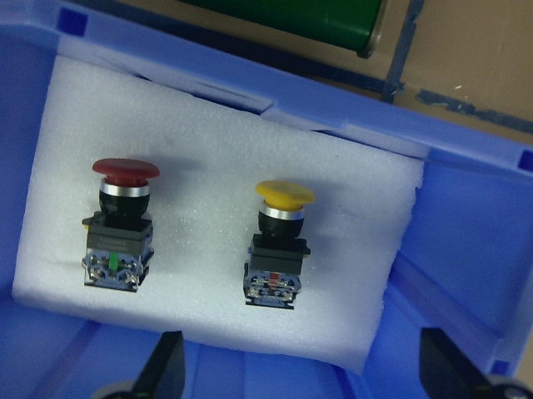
<question>Turn the picture a quarter turn counterclockwise: would the red-capped button seen at <122, 172> be above or below the yellow cap seen at <284, 195>?
[A] above
[B] below</question>
<answer>B</answer>
<question>If the image were rotated by 180 degrees, would the red-capped button seen at <122, 172> lie to the left or right of the yellow cap seen at <284, 195>?
[A] right
[B] left</question>
<answer>A</answer>
